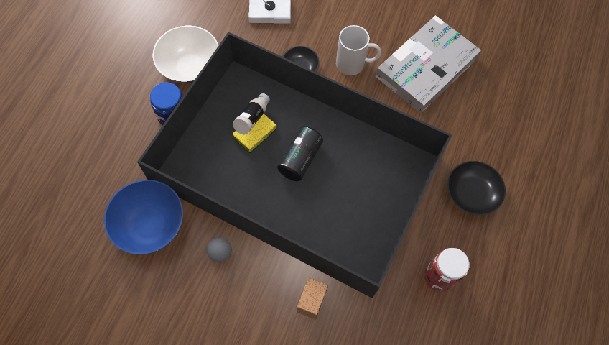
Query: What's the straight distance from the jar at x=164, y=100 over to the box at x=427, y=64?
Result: 67 centimetres
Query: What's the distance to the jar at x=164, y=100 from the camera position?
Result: 139 centimetres
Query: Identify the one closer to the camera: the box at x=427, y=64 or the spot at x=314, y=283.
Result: the spot at x=314, y=283
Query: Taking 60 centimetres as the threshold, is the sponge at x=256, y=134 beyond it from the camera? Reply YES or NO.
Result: YES
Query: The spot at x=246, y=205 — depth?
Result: 140 centimetres
